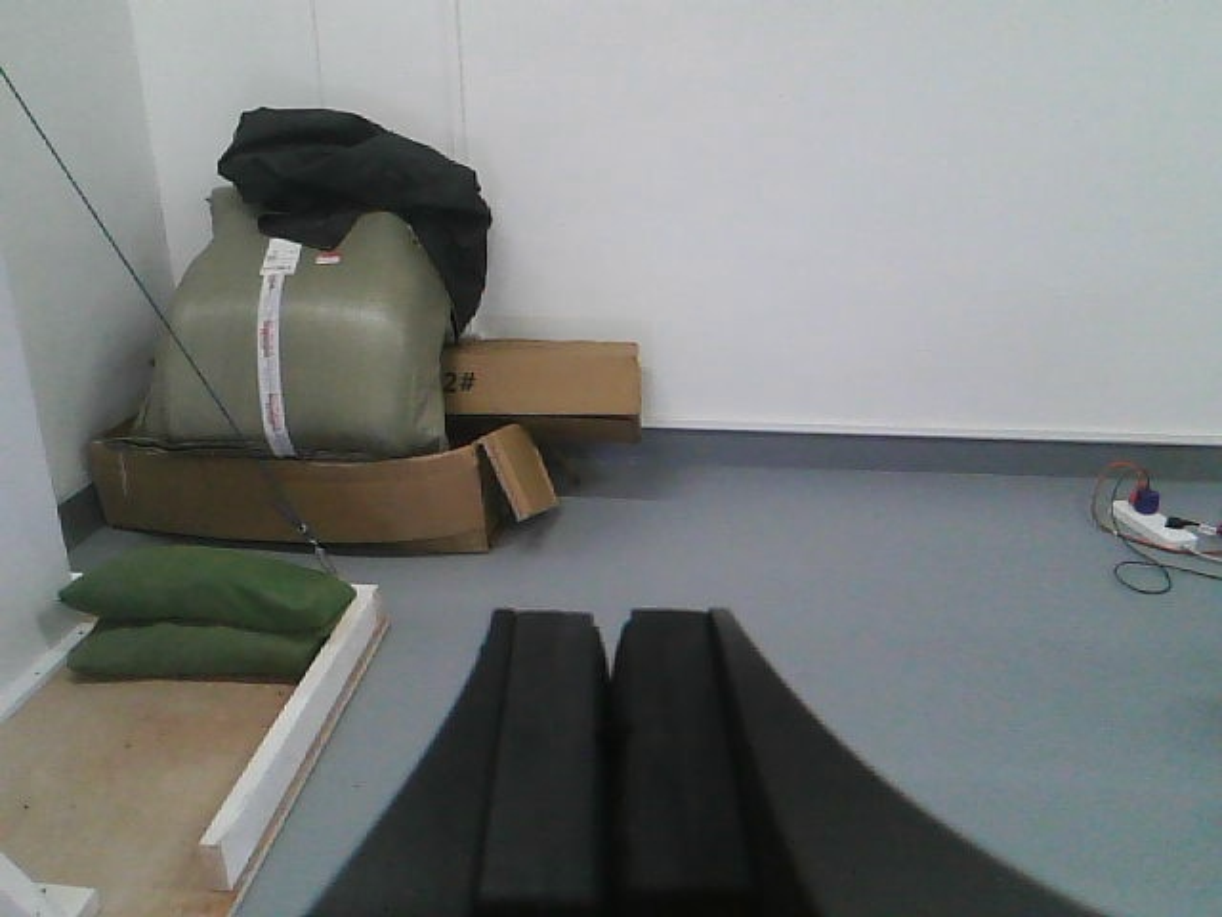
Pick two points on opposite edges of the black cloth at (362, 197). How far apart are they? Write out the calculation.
Physical size ≈ 59.2 cm
Opposite edges: (236, 133), (486, 261)
Size in the image = √((486 − 236)² + (261 − 133)²) = 281 px
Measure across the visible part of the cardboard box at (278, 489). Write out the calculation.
Physical size ≈ 97.8 cm
Opposite edges: (98, 491), (552, 488)
Size in the image = √((552 − 98)² + (491 − 488)²) = 454 px
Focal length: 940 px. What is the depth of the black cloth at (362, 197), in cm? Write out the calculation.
Depth = focal length × physical size ÷ size in the image = 940 × 59.2 ÷ 281 = 198.0 cm
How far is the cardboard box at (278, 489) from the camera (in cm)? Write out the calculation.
Depth = focal length × physical size ÷ size in the image = 940 × 97.8 ÷ 454 = 202.5 cm
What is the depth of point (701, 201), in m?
2.270
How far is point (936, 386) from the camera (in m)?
2.378
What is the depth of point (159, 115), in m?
2.300
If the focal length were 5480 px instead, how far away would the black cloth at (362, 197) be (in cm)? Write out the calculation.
Depth = focal length × physical size ÷ size in the image = 5480 × 59.2 ÷ 281 = 1154.5 cm
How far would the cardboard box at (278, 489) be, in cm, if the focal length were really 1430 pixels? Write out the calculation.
Depth = focal length × physical size ÷ size in the image = 1430 × 97.8 ÷ 454 = 308.0 cm
